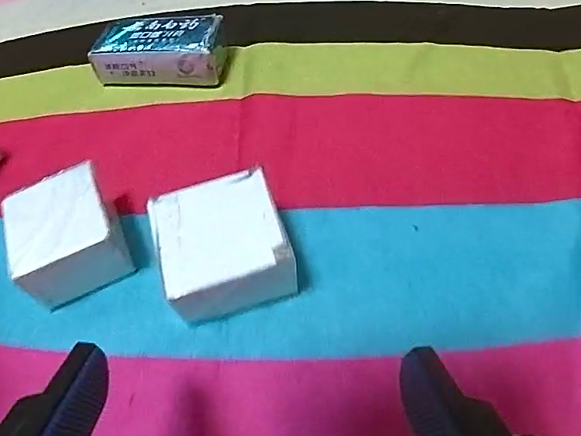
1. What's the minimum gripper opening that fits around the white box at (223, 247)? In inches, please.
~1.7 inches
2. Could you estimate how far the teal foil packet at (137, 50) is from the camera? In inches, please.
~9.0 inches
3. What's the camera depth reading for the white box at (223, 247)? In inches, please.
~6.2 inches
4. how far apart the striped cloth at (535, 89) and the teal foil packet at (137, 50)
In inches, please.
~8.4 inches
